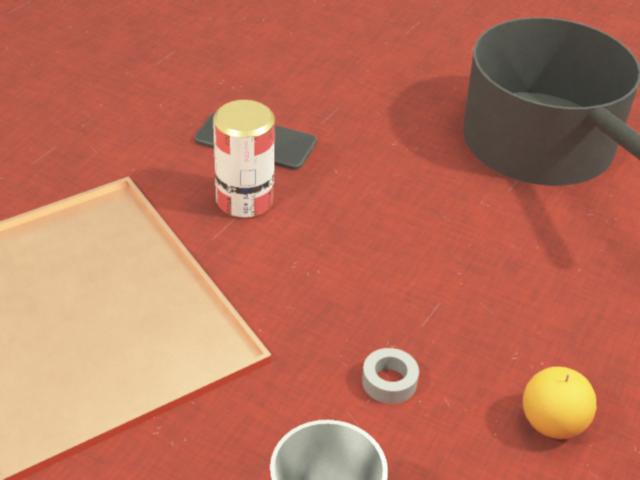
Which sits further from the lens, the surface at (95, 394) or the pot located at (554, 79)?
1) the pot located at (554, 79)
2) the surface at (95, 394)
1) the pot located at (554, 79)
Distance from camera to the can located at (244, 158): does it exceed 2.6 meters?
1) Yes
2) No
2) No
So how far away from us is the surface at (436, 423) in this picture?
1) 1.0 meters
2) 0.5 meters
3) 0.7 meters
1) 1.0 meters
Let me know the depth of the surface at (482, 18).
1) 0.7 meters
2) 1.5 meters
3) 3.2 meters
2) 1.5 meters
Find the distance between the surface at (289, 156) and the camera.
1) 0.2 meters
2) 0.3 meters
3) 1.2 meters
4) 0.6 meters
3) 1.2 meters
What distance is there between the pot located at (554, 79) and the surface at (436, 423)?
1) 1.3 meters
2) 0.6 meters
2) 0.6 meters
